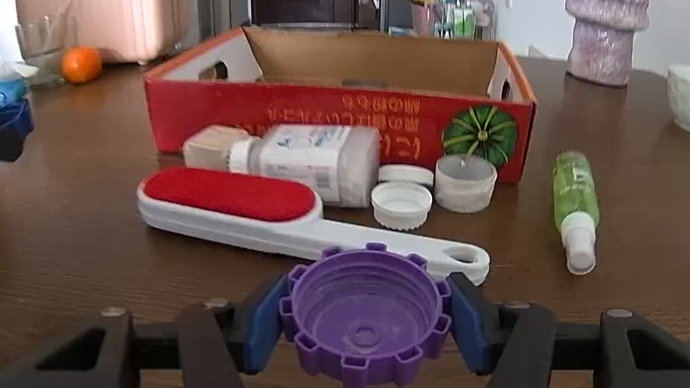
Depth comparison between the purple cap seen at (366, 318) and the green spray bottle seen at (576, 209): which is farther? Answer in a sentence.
As for the purple cap seen at (366, 318) and the green spray bottle seen at (576, 209), the farther away is the green spray bottle.
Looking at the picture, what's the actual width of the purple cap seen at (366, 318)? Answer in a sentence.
The physical width of the purple cap seen at (366, 318) comes out to 4.3 centimeters.
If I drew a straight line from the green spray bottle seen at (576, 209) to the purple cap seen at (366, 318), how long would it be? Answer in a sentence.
The distance of the green spray bottle seen at (576, 209) from the purple cap seen at (366, 318) is about 21.0 centimeters.
